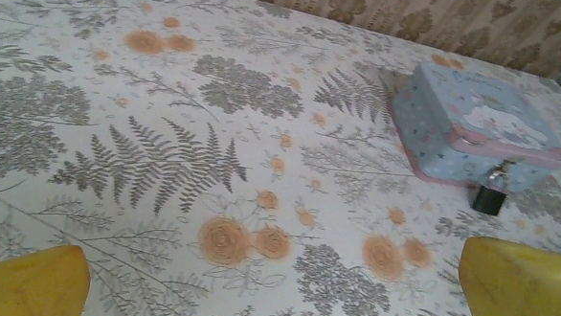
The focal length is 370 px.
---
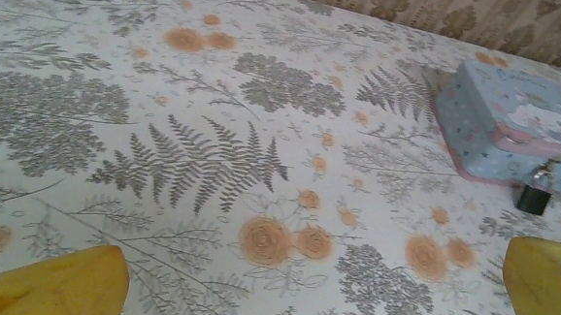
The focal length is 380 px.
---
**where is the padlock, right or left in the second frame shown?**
right

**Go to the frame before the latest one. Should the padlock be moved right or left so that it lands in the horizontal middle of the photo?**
left

